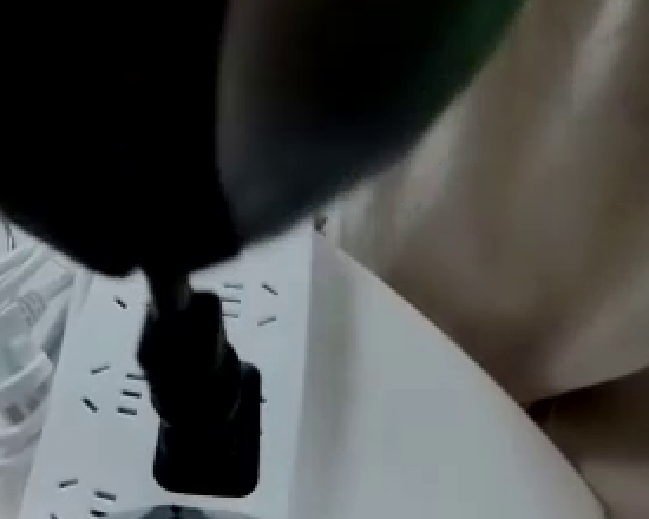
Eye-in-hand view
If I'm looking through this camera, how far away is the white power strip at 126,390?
Depth: 100 millimetres.
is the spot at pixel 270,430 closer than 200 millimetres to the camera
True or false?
true
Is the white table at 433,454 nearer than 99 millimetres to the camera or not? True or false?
false
